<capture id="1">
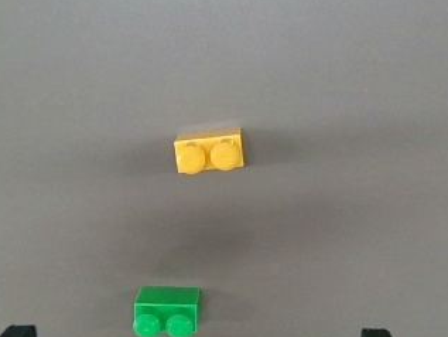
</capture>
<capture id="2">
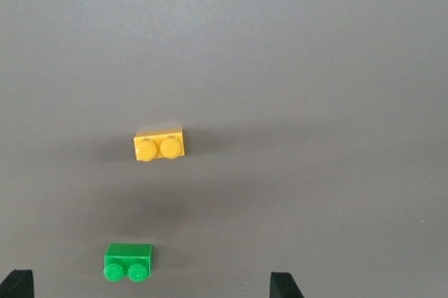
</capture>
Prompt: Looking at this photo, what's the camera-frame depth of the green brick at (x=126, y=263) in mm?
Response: 545 millimeters.

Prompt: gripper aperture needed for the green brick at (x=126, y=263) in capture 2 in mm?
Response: 67 millimeters.

